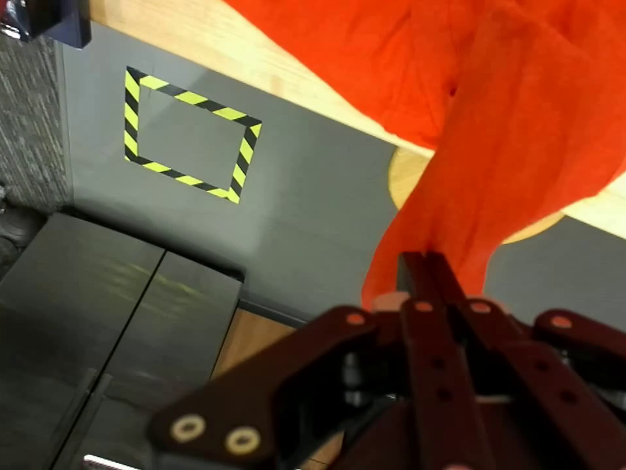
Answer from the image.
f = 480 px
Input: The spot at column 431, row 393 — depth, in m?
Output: 0.085 meters.
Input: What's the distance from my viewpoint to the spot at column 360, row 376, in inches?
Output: 4.7 inches.
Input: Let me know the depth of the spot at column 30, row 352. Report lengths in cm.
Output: 184.2 centimeters.
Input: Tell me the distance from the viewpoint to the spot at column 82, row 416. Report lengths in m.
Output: 1.780 meters.
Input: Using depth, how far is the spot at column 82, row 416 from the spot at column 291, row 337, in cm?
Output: 196.7 centimeters.
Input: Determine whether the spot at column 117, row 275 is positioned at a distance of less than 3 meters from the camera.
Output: Yes.
